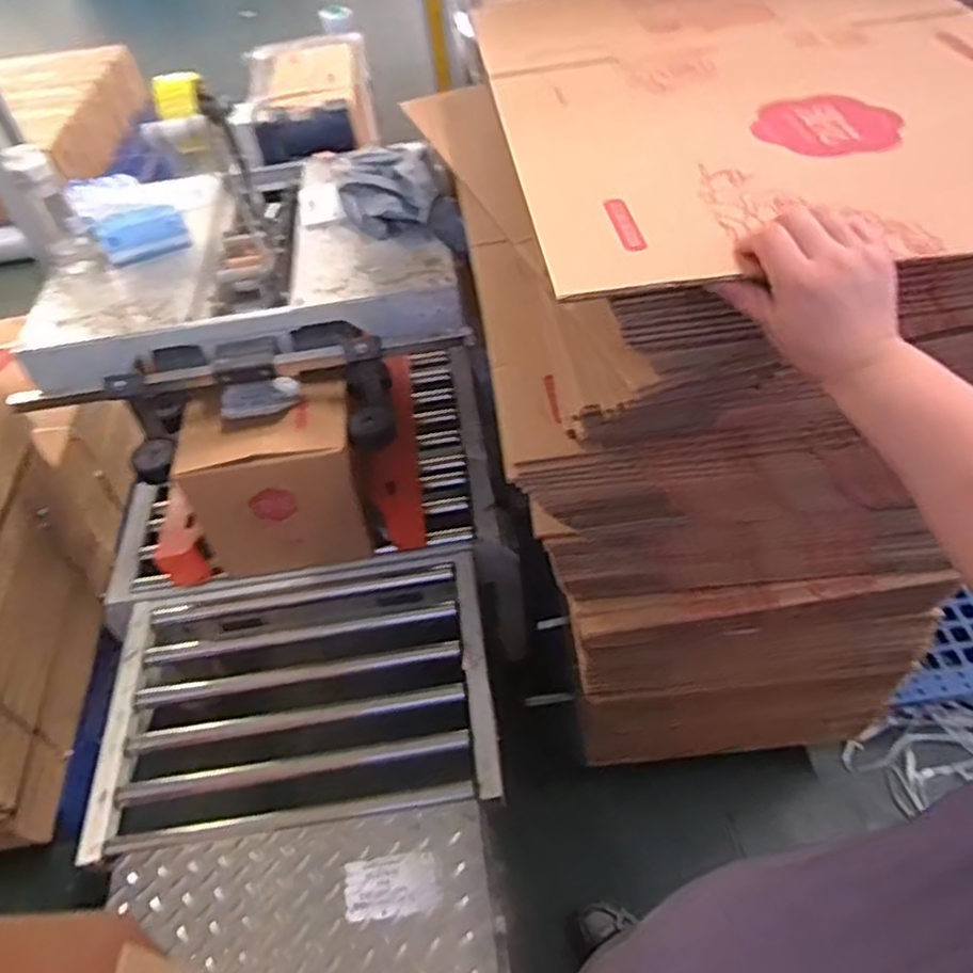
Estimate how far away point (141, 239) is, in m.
1.23
